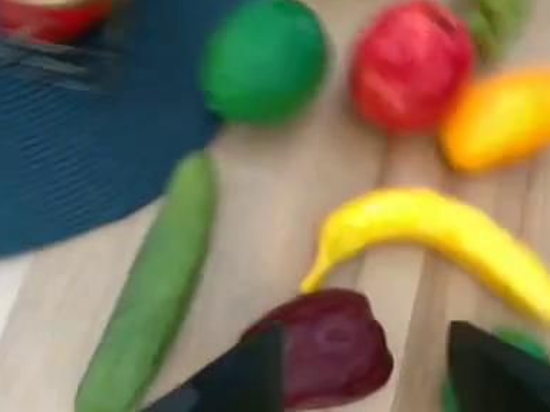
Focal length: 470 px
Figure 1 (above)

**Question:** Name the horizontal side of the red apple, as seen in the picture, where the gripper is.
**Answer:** Right

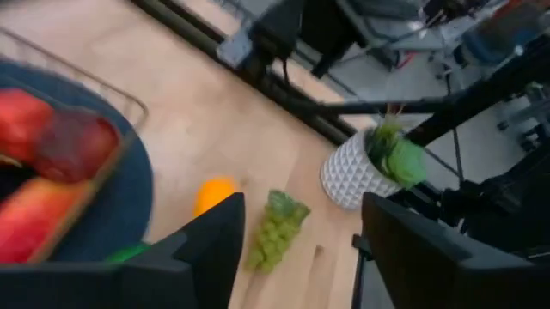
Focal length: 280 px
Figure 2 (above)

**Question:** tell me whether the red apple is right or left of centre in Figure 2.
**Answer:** Left

